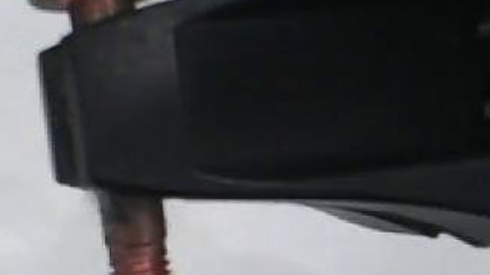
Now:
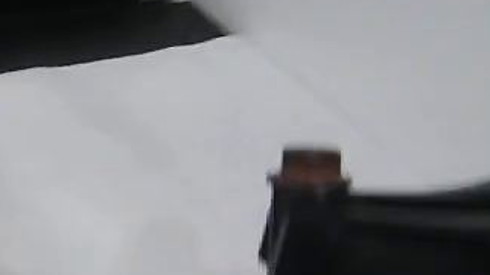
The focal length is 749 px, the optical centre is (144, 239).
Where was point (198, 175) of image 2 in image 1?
[7, 98]
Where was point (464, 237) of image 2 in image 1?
moved
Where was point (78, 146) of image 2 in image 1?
out of view
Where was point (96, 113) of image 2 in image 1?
out of view
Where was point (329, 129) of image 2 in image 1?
hidden
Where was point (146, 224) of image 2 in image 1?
out of view
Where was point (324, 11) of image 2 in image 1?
out of view
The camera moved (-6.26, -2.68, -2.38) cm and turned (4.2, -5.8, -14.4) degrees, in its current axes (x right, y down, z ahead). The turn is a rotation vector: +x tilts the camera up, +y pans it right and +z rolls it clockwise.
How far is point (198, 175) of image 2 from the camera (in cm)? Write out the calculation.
In image 1: (7, 98)
Lens distortion: small
With the camera's turn undone = (7, 98) rotated by (-4.2, 5.8, 14.4) degrees = (116, 135)
Parallax in x = 116 − 198 = -82 px
Pixels from centre = 116 − 144 = -28 px
Depth = (focal length × move right − pixels from centre × move ahead) / parallax = (749 × (-6.26) − (-28) × (-2.38)) / (-82) = (-4688.74 − 66.64) / (-82) = -4755.38 / (-82) = 58.0 cm
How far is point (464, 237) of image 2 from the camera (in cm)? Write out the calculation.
In image 1: it moved, so can't triangulate
Depth ≈ 18.4 cm
